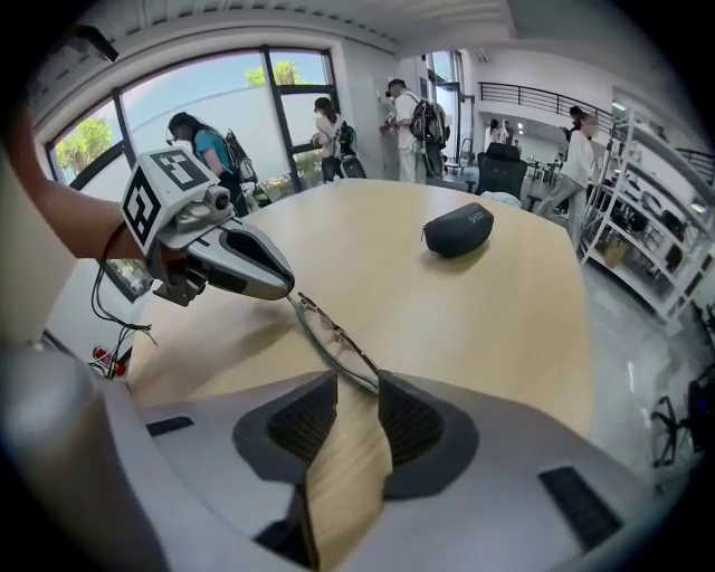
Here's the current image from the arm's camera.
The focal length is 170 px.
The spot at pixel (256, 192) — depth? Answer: 49.8 in.
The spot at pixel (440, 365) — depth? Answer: 5.4 in.
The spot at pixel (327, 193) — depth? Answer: 25.0 in.
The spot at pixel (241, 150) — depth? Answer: 39.6 in.
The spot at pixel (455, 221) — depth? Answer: 8.3 in.
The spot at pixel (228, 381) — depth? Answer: 5.9 in.
